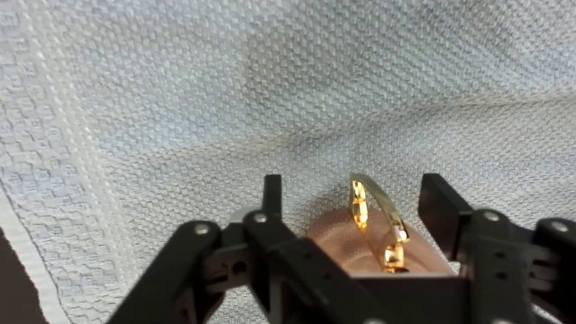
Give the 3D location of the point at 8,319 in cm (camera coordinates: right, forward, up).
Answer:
(-18.3, 23.9, -10.3)

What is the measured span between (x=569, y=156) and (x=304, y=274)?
23.8 cm

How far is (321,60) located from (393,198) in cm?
10.3

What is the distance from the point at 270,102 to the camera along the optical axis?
0.644 ft

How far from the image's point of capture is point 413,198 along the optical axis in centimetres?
23.8

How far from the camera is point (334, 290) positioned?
82 millimetres

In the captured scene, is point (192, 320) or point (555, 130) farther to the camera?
point (555, 130)

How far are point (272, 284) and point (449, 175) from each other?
0.558ft

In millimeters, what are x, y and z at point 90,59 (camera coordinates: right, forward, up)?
(-95, 175, 49)

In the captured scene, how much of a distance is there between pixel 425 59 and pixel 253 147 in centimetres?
10.4

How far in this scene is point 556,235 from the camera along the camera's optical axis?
4.40 inches

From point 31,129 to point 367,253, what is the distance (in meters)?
0.183

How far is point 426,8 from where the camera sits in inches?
7.29

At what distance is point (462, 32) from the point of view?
0.194 m

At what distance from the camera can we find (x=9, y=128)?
0.185m

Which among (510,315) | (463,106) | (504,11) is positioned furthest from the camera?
(463,106)

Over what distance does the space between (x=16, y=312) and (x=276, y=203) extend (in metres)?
0.215

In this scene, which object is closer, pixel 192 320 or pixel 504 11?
pixel 192 320

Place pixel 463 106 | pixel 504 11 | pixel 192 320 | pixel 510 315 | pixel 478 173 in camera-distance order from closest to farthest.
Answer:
1. pixel 510 315
2. pixel 192 320
3. pixel 504 11
4. pixel 463 106
5. pixel 478 173

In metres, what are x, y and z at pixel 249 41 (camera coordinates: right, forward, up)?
(-0.019, 0.181, 0.060)

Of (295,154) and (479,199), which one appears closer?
(295,154)

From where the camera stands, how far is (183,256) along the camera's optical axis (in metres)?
0.102

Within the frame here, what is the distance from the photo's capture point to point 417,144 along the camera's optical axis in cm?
22.0
